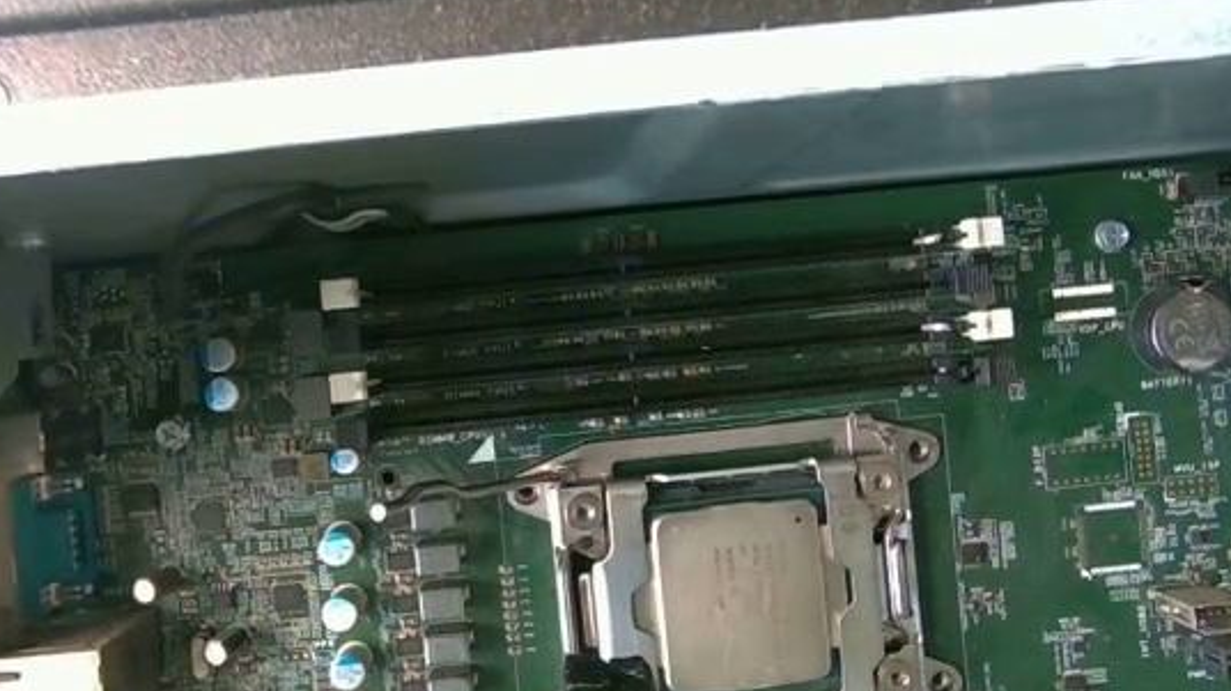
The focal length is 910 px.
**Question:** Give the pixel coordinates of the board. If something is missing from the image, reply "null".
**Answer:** (1105,678)

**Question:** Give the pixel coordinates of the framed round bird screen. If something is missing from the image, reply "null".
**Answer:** null

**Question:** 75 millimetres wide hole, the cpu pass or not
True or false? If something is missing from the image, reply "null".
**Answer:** True

